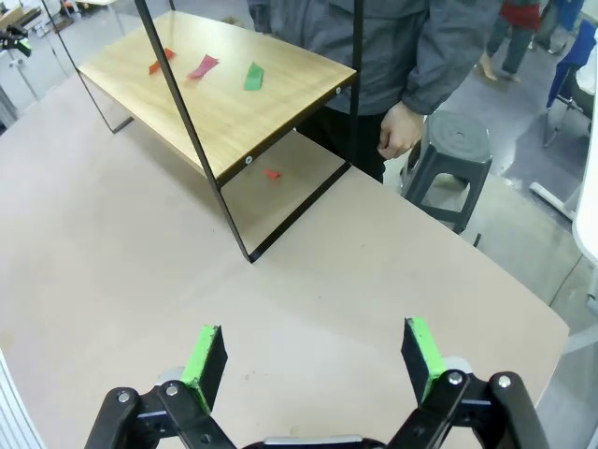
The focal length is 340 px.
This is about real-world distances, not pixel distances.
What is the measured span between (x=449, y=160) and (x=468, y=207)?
0.796 ft

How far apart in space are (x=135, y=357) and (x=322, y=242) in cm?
27.8

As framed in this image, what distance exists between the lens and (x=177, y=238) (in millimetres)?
440

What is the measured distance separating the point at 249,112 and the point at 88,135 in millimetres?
461

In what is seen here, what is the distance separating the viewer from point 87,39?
9.402 ft

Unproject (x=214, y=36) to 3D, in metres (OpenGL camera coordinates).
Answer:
(-0.120, 0.274, -0.408)

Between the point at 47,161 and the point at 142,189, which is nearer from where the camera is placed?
the point at 142,189

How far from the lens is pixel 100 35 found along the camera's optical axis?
286.7 cm

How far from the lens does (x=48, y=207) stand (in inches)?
19.18

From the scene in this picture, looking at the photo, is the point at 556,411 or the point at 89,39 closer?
the point at 556,411

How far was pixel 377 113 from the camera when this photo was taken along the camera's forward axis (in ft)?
2.02

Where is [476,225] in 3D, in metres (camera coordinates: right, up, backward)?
(0.766, 0.028, -1.323)

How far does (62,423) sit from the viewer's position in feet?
1.02

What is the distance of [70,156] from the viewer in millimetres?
546

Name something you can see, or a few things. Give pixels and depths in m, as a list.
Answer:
- grey stool [458, 154]: 1.044 m

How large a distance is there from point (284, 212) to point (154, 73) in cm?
25.6

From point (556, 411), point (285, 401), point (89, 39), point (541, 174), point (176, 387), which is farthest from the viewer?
point (89, 39)

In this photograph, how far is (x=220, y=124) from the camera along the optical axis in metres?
0.31
